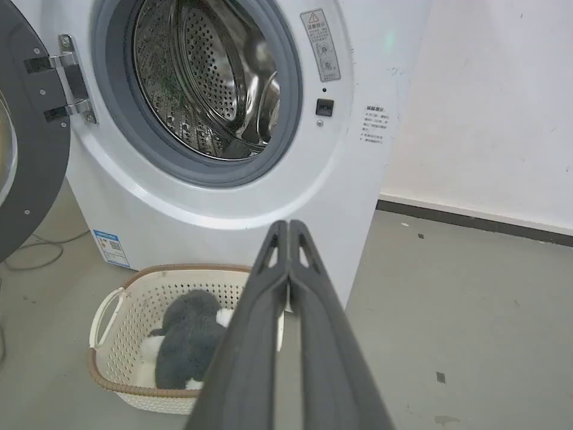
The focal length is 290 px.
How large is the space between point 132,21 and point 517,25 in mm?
826

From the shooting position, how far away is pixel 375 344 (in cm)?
64.3

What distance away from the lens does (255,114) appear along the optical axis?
825 mm

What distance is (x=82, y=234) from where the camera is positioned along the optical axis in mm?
873

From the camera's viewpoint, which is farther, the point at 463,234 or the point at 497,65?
the point at 463,234

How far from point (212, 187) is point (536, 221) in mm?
1014

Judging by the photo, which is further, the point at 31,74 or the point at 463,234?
the point at 463,234

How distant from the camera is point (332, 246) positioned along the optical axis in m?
0.510

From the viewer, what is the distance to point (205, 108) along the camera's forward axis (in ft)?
2.855

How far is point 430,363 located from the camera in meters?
0.614

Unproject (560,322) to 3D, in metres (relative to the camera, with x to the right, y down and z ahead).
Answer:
(0.683, 0.268, 0.704)

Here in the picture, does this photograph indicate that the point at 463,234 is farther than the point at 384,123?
Yes

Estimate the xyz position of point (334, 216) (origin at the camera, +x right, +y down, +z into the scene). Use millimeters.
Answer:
(78, 3, 473)

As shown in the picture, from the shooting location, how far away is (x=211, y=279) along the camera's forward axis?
1.991ft

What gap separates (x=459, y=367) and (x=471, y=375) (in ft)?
0.078

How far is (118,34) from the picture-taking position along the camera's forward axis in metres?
0.433

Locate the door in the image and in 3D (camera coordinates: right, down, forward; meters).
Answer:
[10,179], at (-0.364, -0.047, 0.368)

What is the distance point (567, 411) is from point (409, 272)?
0.412 metres
